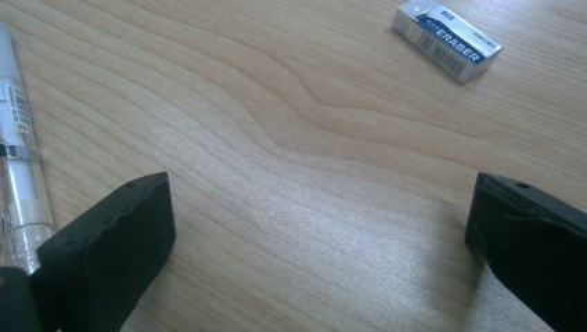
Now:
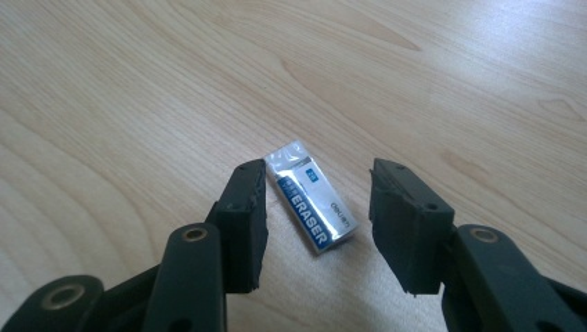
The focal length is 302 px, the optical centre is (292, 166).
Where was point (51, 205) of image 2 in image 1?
[200, 66]
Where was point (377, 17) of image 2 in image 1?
out of view
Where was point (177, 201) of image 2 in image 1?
[319, 55]
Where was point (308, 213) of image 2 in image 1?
[454, 41]
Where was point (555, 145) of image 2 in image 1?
out of view
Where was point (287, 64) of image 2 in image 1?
out of view
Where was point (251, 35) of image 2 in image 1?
out of view
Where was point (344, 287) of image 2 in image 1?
[495, 106]
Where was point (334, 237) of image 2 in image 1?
[486, 55]
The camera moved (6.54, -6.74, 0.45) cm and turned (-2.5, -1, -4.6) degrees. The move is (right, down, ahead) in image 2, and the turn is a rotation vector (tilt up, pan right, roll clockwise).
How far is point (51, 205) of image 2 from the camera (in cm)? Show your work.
Match in image 1: (200, 66)
Lens distortion: small
Without the rotation = (200, 66) rotated by (2.5, 1, 4.6) degrees = (213, 45)
Shift in x = 213 - 51 = 162 px
Pixels from centre = 213 - 292 = -79 px
Depth = (focal length * move right - pixels from centre * move ahead) / shift = (302 * 6.54 - (-79) * 0.45) / 162 = (1975.08 - (-35.55)) / 162 = 2010.63 / 162 = 12.4 cm
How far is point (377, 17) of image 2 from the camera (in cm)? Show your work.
Match in image 1: out of view, so can't triangulate
Depth by eye ~ 17.3 cm
